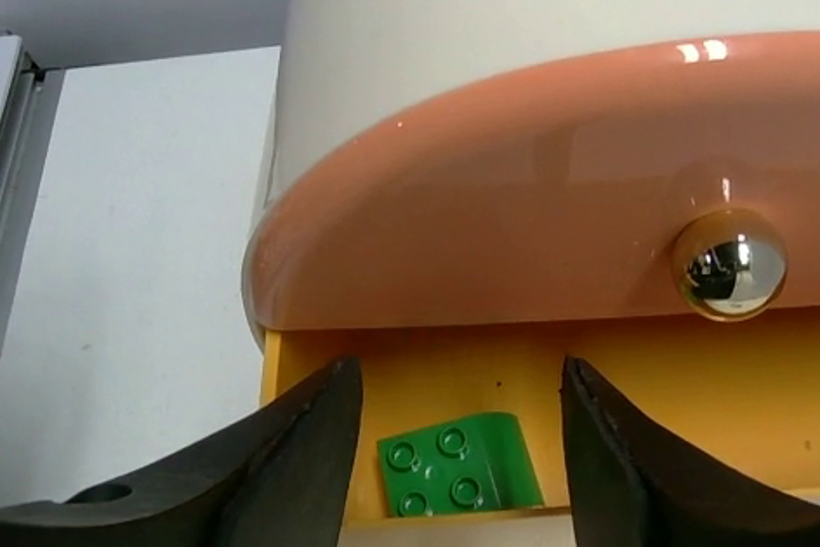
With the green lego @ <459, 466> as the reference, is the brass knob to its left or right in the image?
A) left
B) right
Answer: B)
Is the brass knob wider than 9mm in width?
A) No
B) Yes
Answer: B)
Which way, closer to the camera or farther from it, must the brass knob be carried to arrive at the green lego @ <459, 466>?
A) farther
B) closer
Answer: A)
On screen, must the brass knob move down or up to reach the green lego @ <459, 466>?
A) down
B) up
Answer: A)
